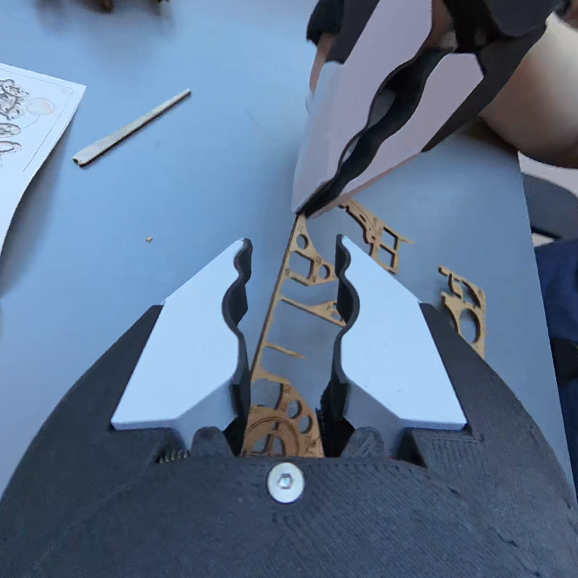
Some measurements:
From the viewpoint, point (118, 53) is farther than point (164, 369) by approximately 5.5 inches.
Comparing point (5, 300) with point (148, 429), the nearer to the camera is point (148, 429).
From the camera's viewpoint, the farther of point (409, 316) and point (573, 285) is point (573, 285).
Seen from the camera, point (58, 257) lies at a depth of 7.0 inches.
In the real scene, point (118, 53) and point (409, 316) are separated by 10.7 inches, point to point.
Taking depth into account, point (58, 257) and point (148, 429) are 6.2 inches apart.
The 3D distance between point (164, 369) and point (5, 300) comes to 5.9 inches.
